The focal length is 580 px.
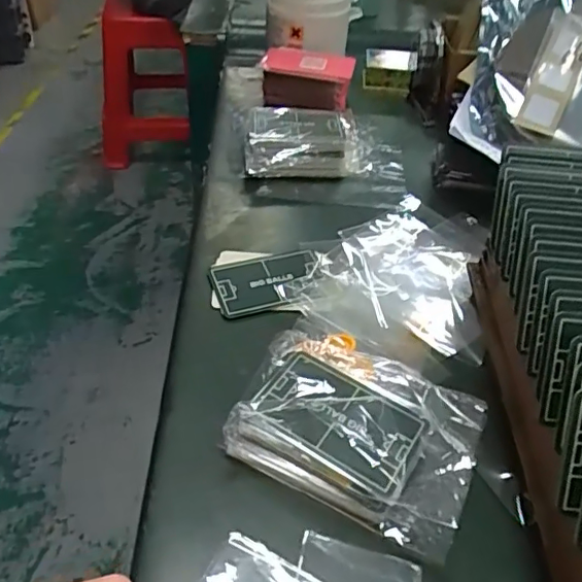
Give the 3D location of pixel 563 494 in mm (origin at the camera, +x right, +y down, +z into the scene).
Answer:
(108, 81, 235)

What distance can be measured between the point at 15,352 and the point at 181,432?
3.769 feet

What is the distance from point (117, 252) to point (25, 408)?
0.540 meters

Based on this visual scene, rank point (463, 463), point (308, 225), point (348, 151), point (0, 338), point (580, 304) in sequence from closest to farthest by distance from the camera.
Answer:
point (580, 304)
point (463, 463)
point (308, 225)
point (348, 151)
point (0, 338)

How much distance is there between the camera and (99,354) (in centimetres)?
134.2

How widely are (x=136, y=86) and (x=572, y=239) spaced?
2.193m

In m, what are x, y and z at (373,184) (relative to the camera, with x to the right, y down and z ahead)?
(0.076, -0.098, 0.530)

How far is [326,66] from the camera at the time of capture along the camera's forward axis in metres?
0.608

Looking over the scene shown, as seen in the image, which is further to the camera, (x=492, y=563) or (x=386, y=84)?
(x=386, y=84)

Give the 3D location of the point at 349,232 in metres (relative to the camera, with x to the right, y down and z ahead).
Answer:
(0.047, -0.047, 0.462)

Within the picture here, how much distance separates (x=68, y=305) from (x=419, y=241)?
119.4 centimetres

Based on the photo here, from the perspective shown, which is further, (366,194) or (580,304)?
(366,194)

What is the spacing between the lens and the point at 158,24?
1.683m

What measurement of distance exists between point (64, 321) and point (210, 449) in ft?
3.908

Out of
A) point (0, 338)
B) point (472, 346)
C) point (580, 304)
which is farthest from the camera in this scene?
point (0, 338)

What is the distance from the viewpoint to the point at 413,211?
48.3cm

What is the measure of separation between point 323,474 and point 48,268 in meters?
1.413

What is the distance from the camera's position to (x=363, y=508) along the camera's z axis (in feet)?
0.963

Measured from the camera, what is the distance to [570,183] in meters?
0.342

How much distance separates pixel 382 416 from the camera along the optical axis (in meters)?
0.312

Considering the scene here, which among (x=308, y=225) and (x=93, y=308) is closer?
(x=308, y=225)

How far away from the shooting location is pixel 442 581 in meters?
0.279

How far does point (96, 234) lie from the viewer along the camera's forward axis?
1674 millimetres
